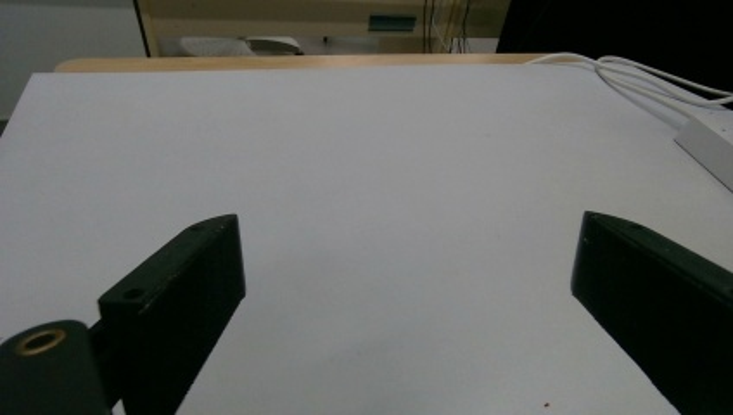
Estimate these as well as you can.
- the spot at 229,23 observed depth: 46.1 inches
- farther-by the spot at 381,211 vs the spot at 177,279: 7.3 inches
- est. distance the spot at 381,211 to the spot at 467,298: 3.1 inches
